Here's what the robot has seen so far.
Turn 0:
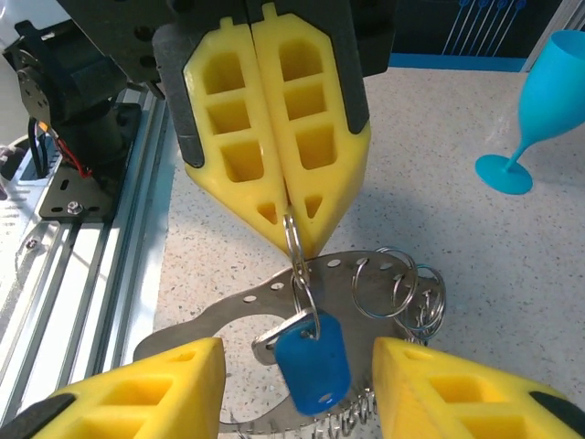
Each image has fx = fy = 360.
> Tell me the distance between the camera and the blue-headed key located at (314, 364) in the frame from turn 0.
100 mm
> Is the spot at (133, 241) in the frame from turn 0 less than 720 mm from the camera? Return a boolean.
true
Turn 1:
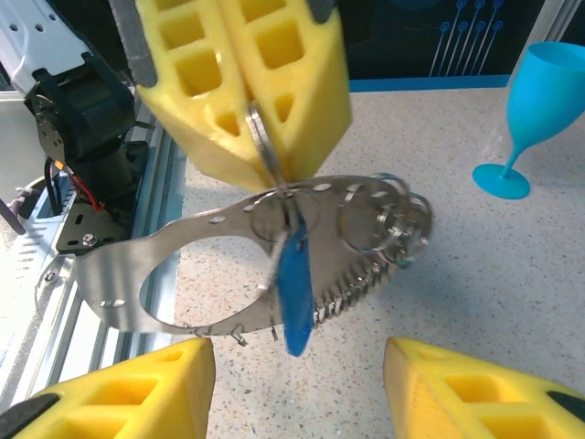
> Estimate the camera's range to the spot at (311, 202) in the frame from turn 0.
98 mm
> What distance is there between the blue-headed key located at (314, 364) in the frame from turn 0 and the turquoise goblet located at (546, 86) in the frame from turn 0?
398 mm
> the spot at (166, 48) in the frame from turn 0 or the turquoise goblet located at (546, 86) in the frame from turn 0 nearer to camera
the spot at (166, 48) in the frame from turn 0
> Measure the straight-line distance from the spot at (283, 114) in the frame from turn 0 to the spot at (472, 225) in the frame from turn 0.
378 mm
